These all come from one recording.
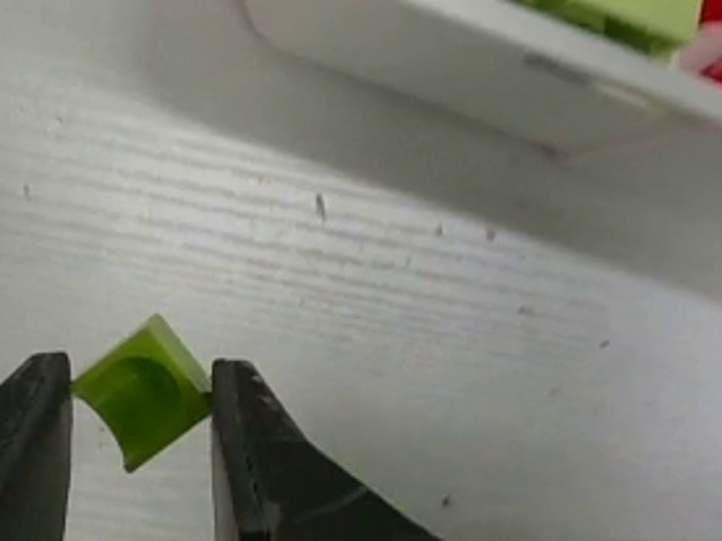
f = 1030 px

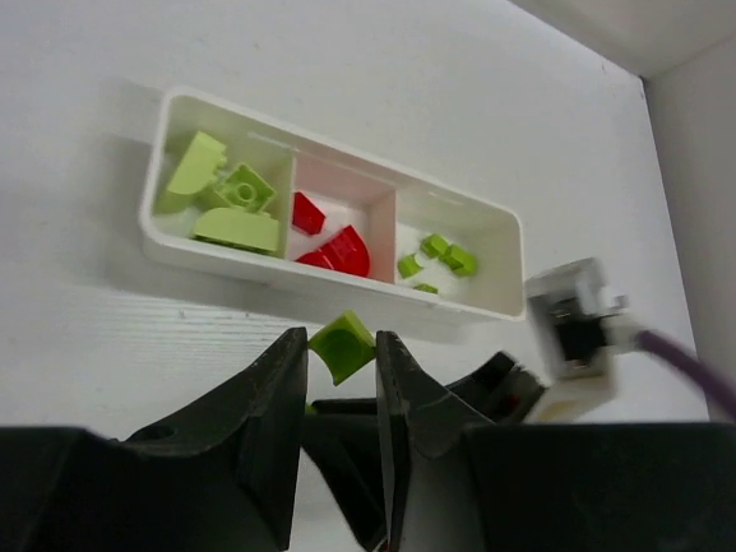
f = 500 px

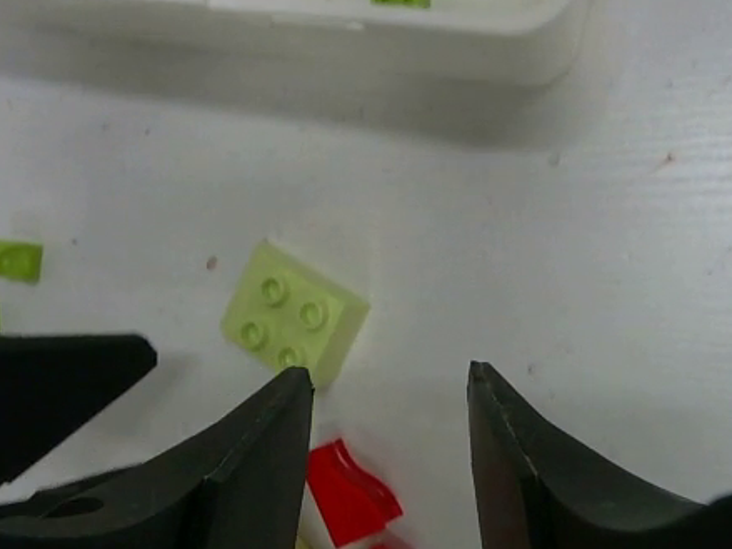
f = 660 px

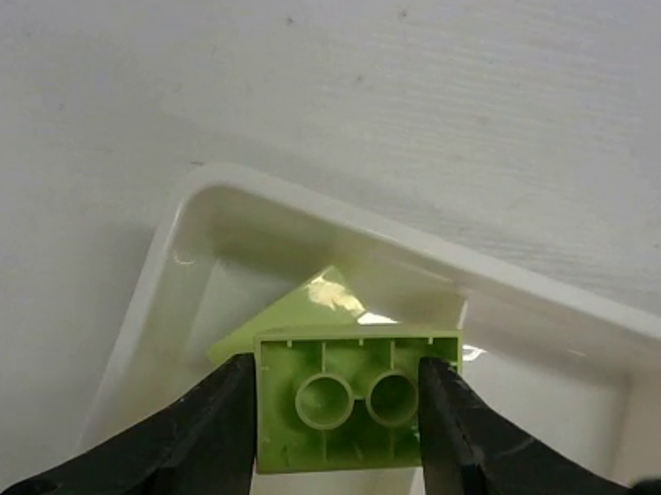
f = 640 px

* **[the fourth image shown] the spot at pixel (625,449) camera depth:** 9 in.
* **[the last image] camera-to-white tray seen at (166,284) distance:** 7 in.
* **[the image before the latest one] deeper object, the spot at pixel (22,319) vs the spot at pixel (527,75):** The spot at pixel (22,319).
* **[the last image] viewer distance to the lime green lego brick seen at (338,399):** 6 in.
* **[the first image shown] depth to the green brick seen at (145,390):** 6 in.
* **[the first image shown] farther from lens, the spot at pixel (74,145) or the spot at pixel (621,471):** The spot at pixel (621,471).
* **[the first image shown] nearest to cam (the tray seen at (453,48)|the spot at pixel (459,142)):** The tray seen at (453,48).
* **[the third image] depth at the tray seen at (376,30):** 7 in.
